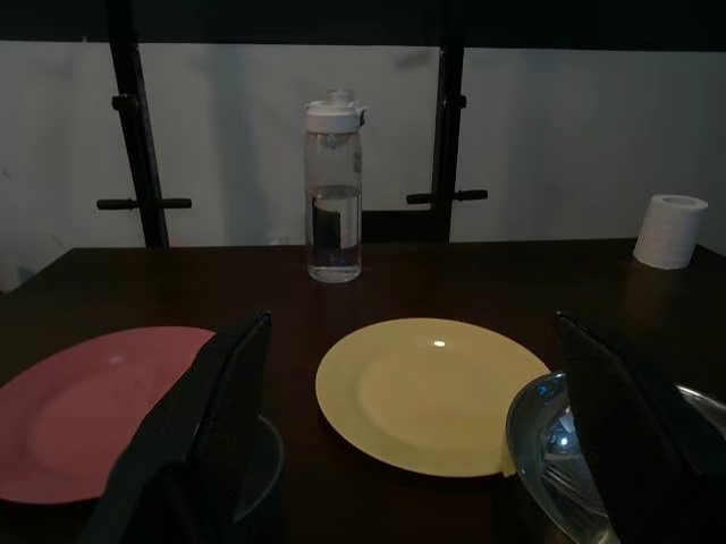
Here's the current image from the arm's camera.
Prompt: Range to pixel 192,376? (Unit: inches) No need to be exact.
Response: 3 inches

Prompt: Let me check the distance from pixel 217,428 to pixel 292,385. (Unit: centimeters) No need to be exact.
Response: 35 centimeters

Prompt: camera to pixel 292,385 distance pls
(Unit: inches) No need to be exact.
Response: 16 inches

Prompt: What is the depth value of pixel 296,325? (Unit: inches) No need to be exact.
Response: 20 inches

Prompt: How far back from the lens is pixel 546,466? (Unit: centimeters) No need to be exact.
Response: 27 centimeters

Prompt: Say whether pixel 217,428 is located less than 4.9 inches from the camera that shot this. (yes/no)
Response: Yes

